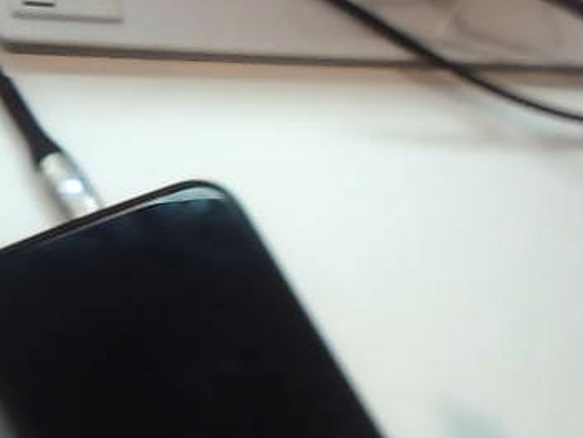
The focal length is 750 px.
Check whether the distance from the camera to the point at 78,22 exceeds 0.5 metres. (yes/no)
no
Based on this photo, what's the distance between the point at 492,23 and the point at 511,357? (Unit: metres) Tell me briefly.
The point at 492,23 and the point at 511,357 are 0.125 metres apart.
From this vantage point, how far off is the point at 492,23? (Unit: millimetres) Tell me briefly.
The estimated depth of the point at 492,23 from the camera is 288 millimetres.
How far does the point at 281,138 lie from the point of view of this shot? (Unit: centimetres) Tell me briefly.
The point at 281,138 is at a depth of 23.2 centimetres.
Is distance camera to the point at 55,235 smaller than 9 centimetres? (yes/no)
no
